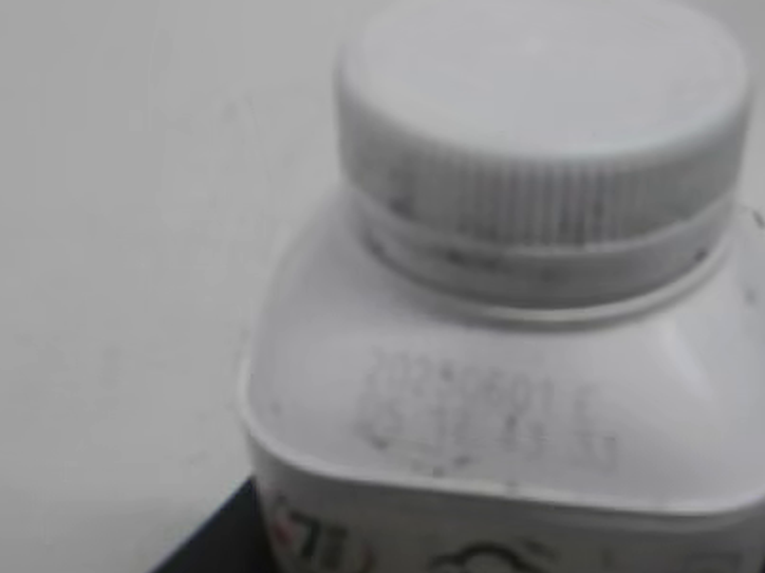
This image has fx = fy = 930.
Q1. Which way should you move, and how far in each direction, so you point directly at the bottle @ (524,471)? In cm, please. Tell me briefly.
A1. Move the gripper 0.0 cm right and 3.2 cm up.

